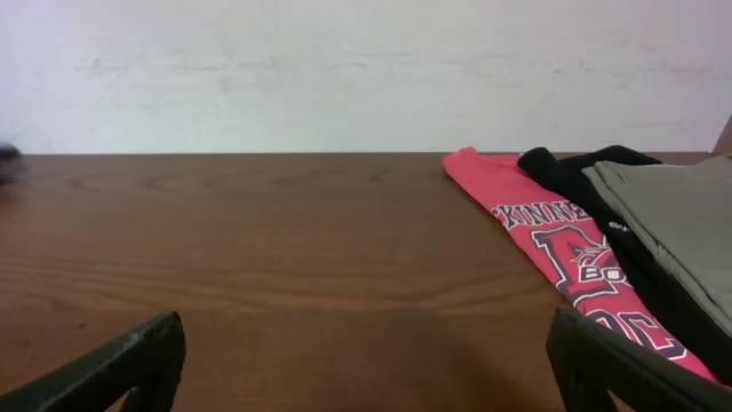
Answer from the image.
- How far is the black garment at 682,316 laterally from where the fingertips are, in m? No need to be exact. Number only. Positive means left.
= -0.25
- teleop check: sideways distance from claw to the red white-printed T-shirt at 553,229, in m? No need to be exact. Number only. Use signs: + is left.
= -0.21
- How much more forward travel do the fingers need to be level with the black garment at 682,316, in m? No need to be exact. Number only.
= 0.16
